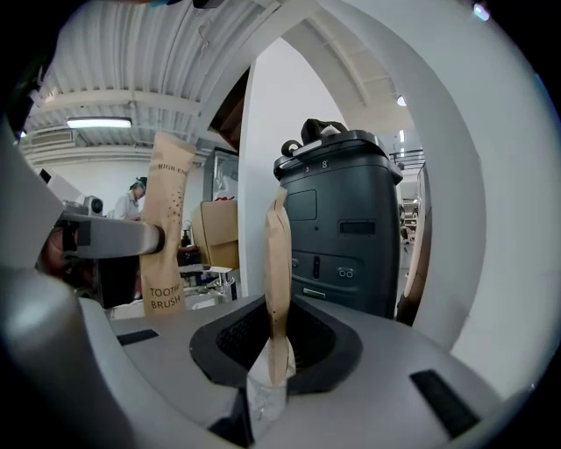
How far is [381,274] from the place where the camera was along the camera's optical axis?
0.364m

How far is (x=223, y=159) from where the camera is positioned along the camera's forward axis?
55.28 inches

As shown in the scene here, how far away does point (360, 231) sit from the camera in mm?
395

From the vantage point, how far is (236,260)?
0.826 meters

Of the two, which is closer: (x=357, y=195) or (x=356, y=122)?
(x=357, y=195)

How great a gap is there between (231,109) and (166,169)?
2.181 m

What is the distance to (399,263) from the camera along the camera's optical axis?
1.250 ft

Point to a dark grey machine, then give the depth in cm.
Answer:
(337, 236), 44.3 cm

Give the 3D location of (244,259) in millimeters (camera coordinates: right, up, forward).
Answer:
(-218, -182, 753)

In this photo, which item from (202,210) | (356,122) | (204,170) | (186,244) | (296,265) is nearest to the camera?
(296,265)

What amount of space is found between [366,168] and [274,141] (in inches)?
27.92

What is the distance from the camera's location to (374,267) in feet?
1.221

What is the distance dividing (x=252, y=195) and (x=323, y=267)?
54.1 cm

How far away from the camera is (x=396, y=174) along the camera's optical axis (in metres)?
0.382

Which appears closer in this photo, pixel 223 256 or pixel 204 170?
pixel 223 256

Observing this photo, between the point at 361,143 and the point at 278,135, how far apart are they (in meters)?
0.711

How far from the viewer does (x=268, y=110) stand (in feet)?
2.612

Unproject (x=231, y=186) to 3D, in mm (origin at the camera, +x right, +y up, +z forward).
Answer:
(-598, 500, 1484)
